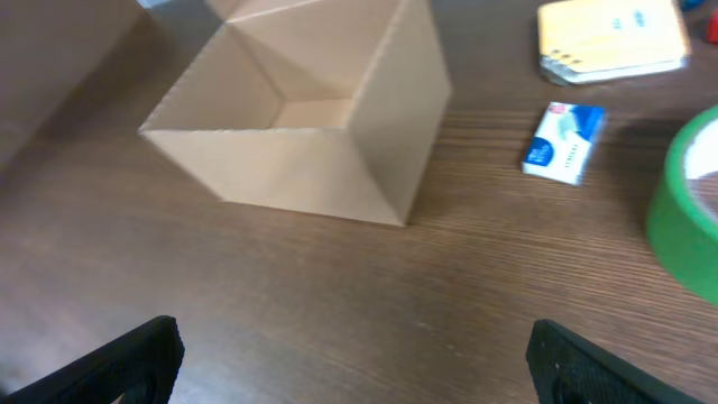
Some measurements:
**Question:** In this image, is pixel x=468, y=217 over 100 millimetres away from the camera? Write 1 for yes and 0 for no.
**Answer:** 1

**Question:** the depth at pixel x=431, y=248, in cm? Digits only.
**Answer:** 24.0

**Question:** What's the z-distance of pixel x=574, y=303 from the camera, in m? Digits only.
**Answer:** 0.189

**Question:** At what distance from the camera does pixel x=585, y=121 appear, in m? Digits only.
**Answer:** 0.224

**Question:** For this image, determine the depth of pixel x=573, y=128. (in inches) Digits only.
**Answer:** 8.8

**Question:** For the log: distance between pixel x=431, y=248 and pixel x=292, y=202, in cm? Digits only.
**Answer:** 11.9

